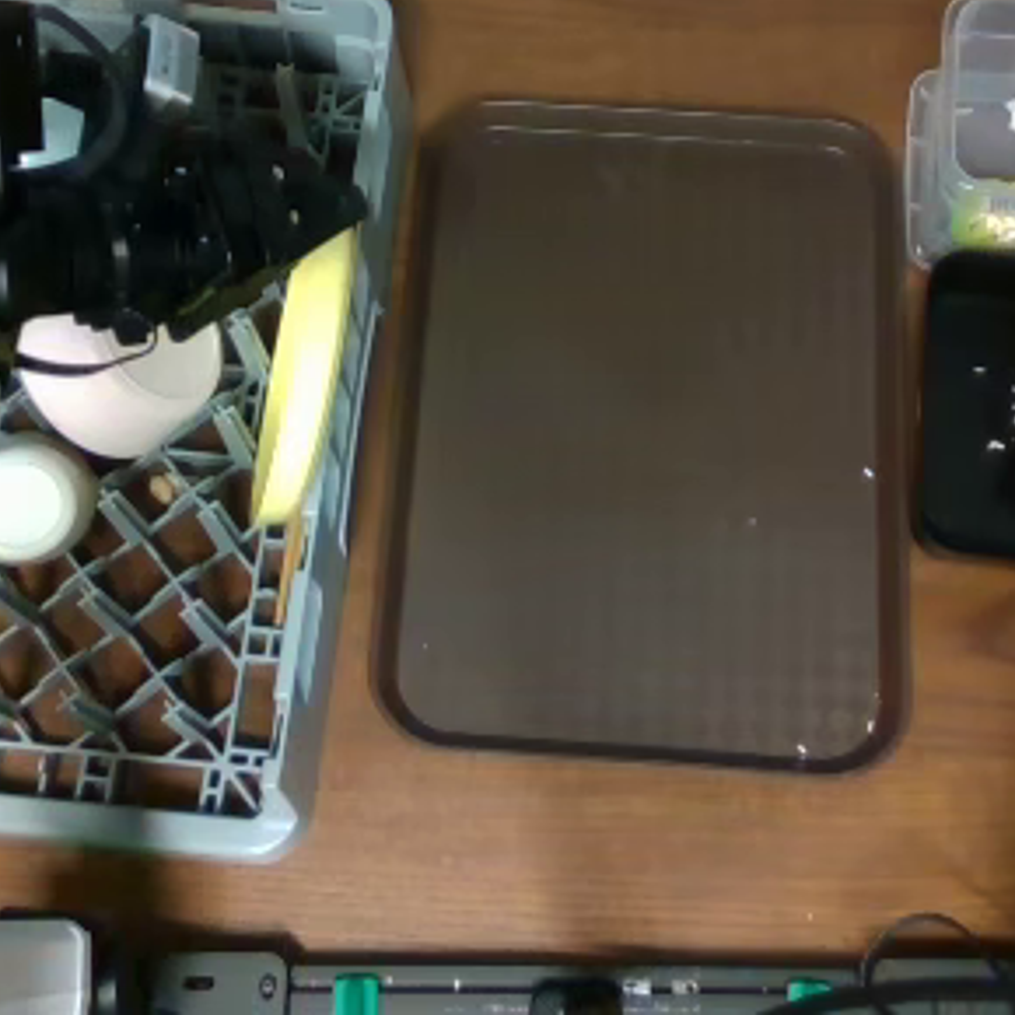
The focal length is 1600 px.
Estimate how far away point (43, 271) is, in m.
0.61
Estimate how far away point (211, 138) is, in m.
0.67
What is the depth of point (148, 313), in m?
0.71
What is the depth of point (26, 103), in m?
0.63
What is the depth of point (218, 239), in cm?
66.1
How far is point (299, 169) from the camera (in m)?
0.71
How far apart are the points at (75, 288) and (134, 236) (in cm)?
3.3
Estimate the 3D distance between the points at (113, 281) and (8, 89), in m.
0.09
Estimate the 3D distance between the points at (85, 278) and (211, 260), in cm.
5.2
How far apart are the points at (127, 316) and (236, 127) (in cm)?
10.4
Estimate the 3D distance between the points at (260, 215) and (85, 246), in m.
0.07
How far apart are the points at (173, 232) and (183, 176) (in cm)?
2.4
